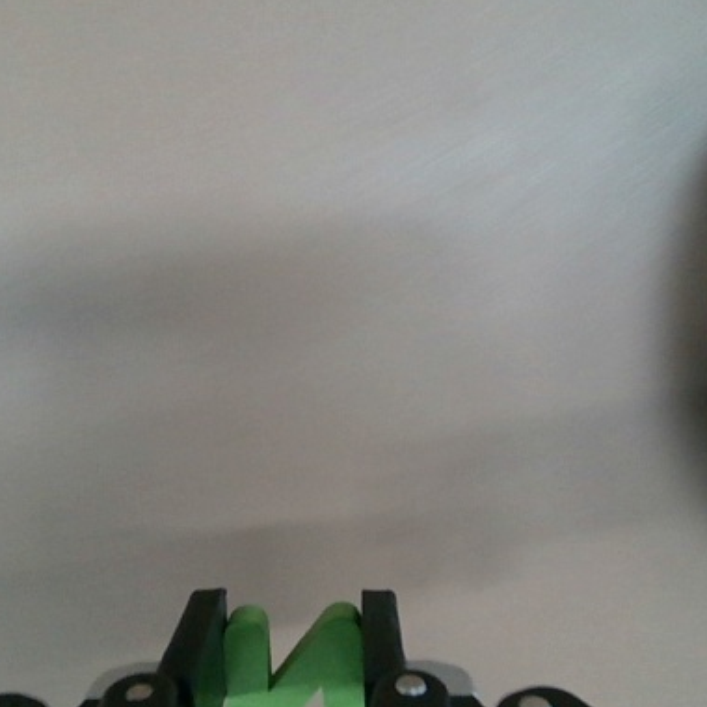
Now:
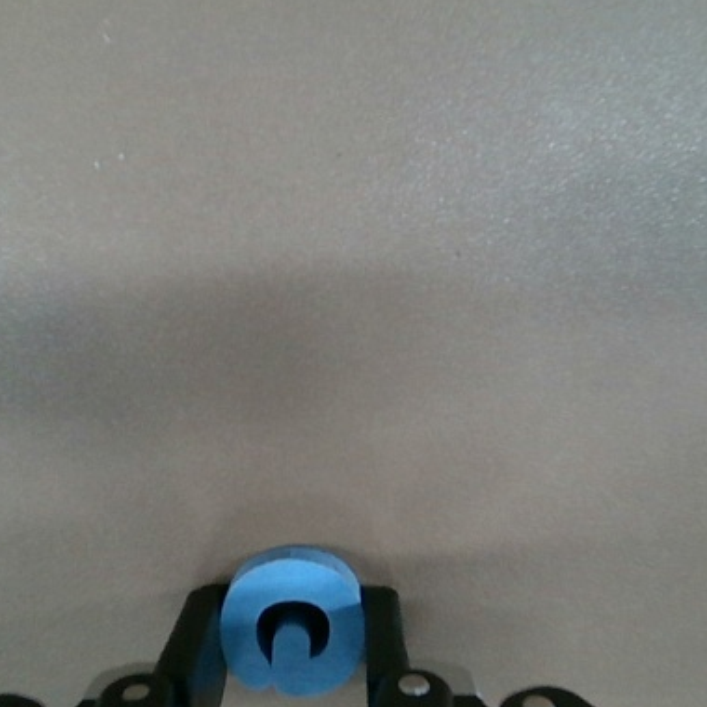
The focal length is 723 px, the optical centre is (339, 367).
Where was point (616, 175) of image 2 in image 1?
[28, 555]
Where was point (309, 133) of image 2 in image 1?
out of view
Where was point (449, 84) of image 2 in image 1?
out of view
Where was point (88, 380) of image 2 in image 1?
out of view
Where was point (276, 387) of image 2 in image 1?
out of view
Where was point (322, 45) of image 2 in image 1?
out of view
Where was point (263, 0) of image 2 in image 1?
out of view
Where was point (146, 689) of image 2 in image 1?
on the gripper
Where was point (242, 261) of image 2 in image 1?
out of view
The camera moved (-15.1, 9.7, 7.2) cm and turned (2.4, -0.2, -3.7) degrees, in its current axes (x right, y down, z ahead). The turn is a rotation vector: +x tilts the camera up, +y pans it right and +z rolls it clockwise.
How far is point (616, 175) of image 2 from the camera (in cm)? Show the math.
Match in image 1: (28, 555)
Lens distortion: small
With the camera's turn undone = (28, 555) rotated by (-2.4, 0.2, 3.7) degrees = (15, 567)
Disparity in x = 15 - 616 = -601 px
Pixels from centre = 15 - 339 = -324 px
Depth = (focal length * move right - pixels from centre * move ahead) / disparity = (723 * (-15.1) - (-324) * 7.2) / (-601) = (-10917.3 - (-2332.8)) / (-601) = -8584.5 / (-601) = 14.3 cm
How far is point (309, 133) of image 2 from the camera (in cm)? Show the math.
Match in image 1: out of view, so can't triangulate
Estimated depth: about 14.1 cm
